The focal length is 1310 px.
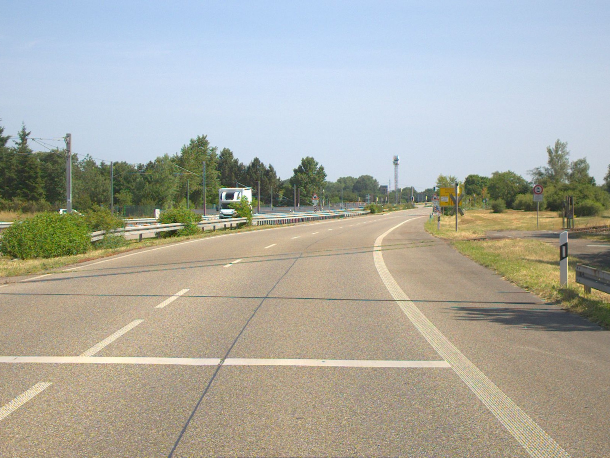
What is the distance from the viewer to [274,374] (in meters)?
11.7

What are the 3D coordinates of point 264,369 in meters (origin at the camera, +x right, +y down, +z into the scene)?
(-0.38, 1.29, 12.10)

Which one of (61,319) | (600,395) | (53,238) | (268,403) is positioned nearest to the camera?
(268,403)

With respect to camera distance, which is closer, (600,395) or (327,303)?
(600,395)

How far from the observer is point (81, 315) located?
17644 mm

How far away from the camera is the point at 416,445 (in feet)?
27.7

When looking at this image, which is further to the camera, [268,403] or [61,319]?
[61,319]

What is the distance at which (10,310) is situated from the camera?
18.4 metres

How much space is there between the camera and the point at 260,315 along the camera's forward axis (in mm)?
17716

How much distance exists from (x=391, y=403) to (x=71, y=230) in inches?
1157

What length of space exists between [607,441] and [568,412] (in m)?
1.25

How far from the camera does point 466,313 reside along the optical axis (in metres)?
18.2

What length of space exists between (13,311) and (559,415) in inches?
405

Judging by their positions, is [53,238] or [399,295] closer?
[399,295]

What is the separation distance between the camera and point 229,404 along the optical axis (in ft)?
32.7

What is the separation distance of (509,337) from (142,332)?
14.1ft

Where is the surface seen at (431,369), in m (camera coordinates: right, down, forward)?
(1.18, 1.30, 12.24)

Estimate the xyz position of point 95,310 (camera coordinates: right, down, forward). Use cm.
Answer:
(-293, 113, 1827)

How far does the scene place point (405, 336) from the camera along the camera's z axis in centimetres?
1520

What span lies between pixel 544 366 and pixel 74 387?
14.8 feet

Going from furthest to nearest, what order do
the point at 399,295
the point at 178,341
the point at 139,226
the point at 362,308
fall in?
the point at 139,226
the point at 399,295
the point at 362,308
the point at 178,341

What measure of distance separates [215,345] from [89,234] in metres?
26.5

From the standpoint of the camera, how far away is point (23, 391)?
10.6 metres
